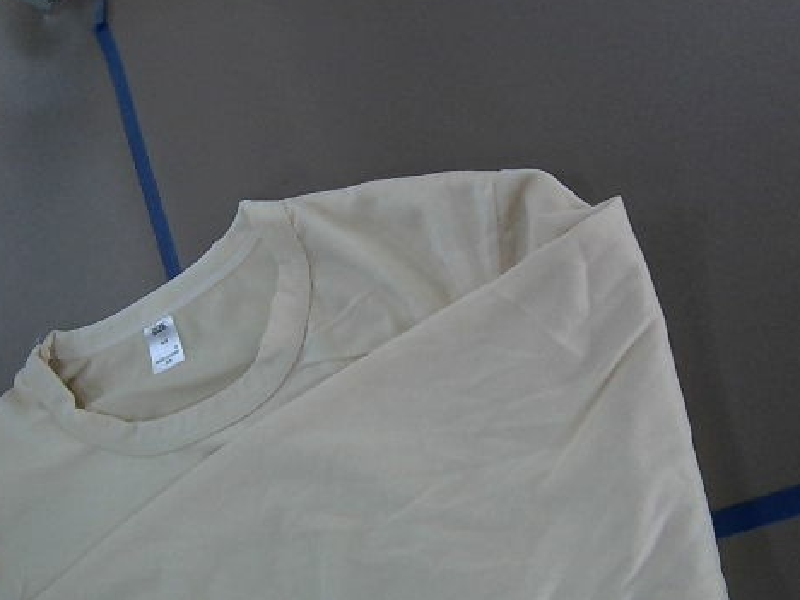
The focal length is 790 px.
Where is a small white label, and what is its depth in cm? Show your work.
Position in the image: (164, 344)
Edges: (158, 321), (170, 369)
Size in the image = sqrt((170 - 158)^2 + (369 - 321)^2) = 49 px
True size ≈ 2.6 cm
Depth = focal length * true size / size in the image = 790 * 2.6 / 49 = 41.9 cm
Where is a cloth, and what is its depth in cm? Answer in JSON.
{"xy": [411, 464], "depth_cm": 32.7}
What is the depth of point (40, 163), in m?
0.454
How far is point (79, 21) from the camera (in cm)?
44.5
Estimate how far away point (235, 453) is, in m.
0.373
